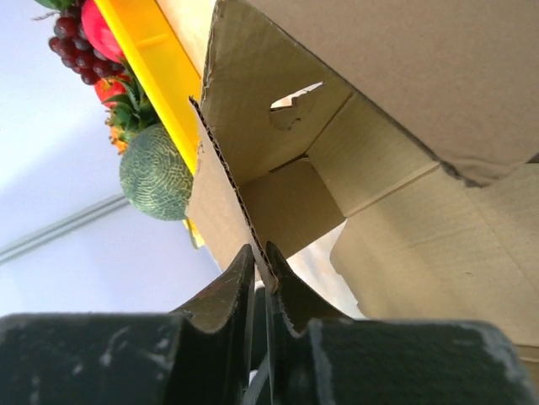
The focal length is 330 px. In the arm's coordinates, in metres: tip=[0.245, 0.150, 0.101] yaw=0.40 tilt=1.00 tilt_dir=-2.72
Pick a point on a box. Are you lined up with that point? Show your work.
Box: pixel (330, 149)
Where the gripper would land if it went straight down: (401, 173)
Gap right in the image: about -0.053 m
Gap up in the image: about -0.021 m, after correcting for the viewing angle (in raw pixels, the point is above the landing spot)
Image right, in the arm's axes = (cos(yaw), sin(yaw)) = (cos(0.40), sin(0.40)) = (0.921, 0.389)
Image up, in the arm's axes = (-sin(yaw), cos(yaw)) = (-0.389, 0.921)
Move = gap right * image right + gap up * image up = -0.053 * (0.921, 0.389) + (-0.021) * (-0.389, 0.921) = (-0.041, -0.040) m
Goal = tip + move = (0.245, 0.150) + (-0.041, -0.040) = (0.204, 0.110) m
Length of the move = sqrt((-0.041)^2 + (-0.040)^2) = 0.057 m
Lined up (within 0.02 m)? 0.057 >= 0.02, so no
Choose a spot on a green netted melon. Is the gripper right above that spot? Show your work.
Green netted melon: pixel (156, 177)
Where the gripper would land if it went straight down: (401, 173)
Gap right in the image: about -0.208 m
Gap up in the image: about -0.132 m
Image right, in the arm's axes = (cos(yaw), sin(yaw)) = (cos(0.40), sin(0.40)) = (0.921, 0.389)
Image up, in the arm's axes = (-sin(yaw), cos(yaw)) = (-0.389, 0.921)
Move = gap right * image right + gap up * image up = -0.208 * (0.921, 0.389) + (-0.132) * (-0.389, 0.921) = (-0.140, -0.202) m
Goal = tip + move = (0.245, 0.150) + (-0.140, -0.202) = (0.105, -0.052) m
Length of the move = sqrt((-0.140)^2 + (-0.202)^2) = 0.246 m
Lined up (within 0.02 m)? 0.246 >= 0.02, so no
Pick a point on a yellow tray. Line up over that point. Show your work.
Yellow tray: pixel (156, 55)
Where the gripper would land if it went straight down: (401, 173)
Gap right in the image: about -0.284 m
Gap up in the image: about -0.042 m, after correcting for the viewing angle (in raw pixels, the point is above the landing spot)
Image right, in the arm's axes = (cos(yaw), sin(yaw)) = (cos(0.40), sin(0.40)) = (0.921, 0.389)
Image up, in the arm's axes = (-sin(yaw), cos(yaw)) = (-0.389, 0.921)
Move = gap right * image right + gap up * image up = -0.284 * (0.921, 0.389) + (-0.042) * (-0.389, 0.921) = (-0.245, -0.149) m
Goal = tip + move = (0.245, 0.150) + (-0.245, -0.149) = (0.000, 0.001) m
Length of the move = sqrt((-0.245)^2 + (-0.149)^2) = 0.287 m
Lined up before the move (within 0.02 m)? 0.287 >= 0.02, so no
